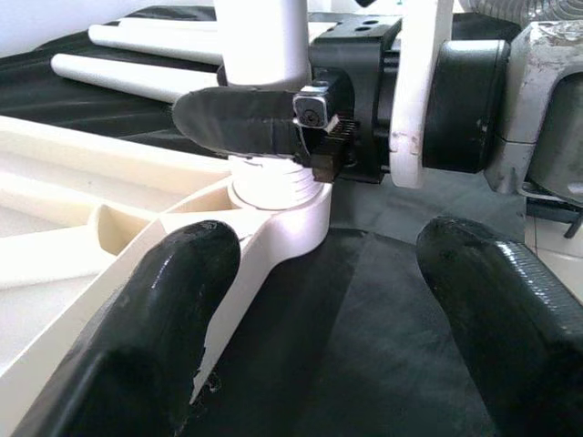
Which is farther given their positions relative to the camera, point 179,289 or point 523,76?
point 523,76

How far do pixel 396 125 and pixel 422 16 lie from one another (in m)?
0.032

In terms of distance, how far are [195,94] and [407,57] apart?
0.268 feet

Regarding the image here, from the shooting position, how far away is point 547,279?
0.065m

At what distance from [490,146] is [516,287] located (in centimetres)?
6.9

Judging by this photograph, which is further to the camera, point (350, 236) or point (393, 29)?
point (350, 236)

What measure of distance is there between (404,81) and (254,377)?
0.137 m

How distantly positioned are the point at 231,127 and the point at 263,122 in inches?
0.59

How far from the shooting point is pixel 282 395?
0.526 feet

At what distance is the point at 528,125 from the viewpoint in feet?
0.347

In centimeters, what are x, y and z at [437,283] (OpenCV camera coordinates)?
(3.6, 1.6, 9.2)

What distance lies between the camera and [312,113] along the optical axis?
0.119 meters

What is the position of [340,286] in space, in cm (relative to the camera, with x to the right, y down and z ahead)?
(2.5, 3.8, 20.3)

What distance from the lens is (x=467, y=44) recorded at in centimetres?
11.5

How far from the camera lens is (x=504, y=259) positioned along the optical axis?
0.228 feet

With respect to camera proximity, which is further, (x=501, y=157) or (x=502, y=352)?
(x=501, y=157)

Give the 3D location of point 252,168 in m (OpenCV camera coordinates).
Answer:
(-0.019, -0.023, 0.174)

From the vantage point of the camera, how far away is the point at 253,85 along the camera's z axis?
14.5 centimetres

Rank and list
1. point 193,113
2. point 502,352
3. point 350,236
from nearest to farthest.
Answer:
point 502,352
point 193,113
point 350,236

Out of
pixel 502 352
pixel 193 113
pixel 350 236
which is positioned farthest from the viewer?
pixel 350 236

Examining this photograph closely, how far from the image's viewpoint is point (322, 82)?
122 millimetres

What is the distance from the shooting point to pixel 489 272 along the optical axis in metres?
0.070

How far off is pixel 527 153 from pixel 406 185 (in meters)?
0.042
